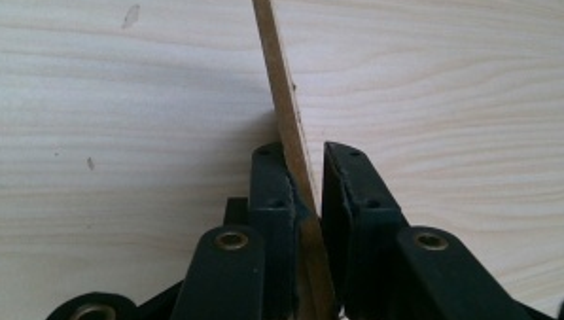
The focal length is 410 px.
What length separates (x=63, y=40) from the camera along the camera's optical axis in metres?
0.196

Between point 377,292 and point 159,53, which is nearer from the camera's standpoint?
point 377,292

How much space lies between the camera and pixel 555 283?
268 millimetres

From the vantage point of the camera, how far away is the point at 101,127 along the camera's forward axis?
192 mm

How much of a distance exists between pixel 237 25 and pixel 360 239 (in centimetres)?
18.3

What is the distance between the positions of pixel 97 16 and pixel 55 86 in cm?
4.3

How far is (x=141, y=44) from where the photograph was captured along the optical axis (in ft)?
0.687

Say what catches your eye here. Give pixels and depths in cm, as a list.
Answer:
- mat (277, 80): 10.1 cm

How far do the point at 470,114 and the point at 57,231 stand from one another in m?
0.255

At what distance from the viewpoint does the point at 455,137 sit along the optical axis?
270 mm

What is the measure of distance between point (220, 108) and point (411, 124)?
0.122 m

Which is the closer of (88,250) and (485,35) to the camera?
(88,250)

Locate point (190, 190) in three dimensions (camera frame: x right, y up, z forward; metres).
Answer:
(-0.045, -0.015, 0.199)

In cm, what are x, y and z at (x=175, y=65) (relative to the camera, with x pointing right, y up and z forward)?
(-5.6, 4.9, 21.3)

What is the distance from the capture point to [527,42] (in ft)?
1.055

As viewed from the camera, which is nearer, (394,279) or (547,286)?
(394,279)

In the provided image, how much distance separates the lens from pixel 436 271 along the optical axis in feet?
0.215

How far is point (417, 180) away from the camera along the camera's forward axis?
0.818 feet
